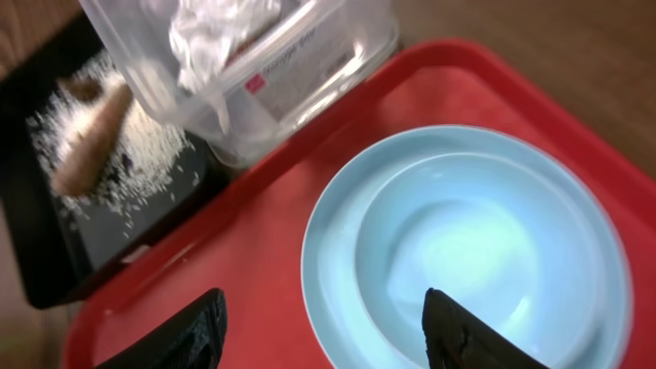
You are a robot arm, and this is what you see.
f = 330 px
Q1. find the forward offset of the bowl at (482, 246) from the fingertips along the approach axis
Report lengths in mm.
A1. 109

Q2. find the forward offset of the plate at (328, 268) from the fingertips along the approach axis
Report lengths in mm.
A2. 120

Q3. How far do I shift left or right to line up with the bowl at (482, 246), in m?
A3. right 0.102

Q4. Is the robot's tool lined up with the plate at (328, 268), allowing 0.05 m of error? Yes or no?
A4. No

